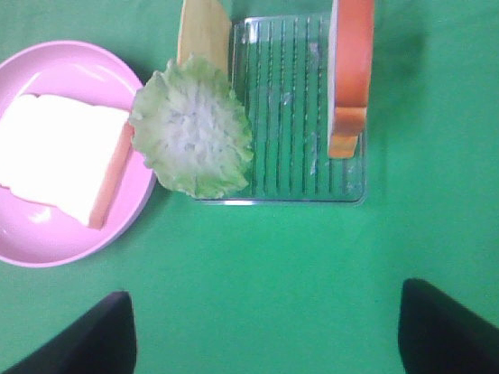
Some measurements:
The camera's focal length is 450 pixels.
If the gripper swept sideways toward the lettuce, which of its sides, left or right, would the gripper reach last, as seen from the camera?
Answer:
Left.
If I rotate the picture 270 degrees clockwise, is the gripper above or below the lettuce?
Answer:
Above.
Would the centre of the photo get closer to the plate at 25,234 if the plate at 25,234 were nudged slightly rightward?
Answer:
Yes.
